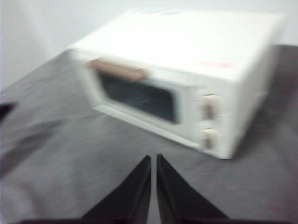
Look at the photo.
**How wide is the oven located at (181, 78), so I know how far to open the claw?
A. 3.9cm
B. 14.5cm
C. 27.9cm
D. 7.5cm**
C

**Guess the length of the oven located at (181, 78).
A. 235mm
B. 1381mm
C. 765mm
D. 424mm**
D

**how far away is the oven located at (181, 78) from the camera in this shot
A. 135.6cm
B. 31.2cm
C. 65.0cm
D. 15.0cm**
B

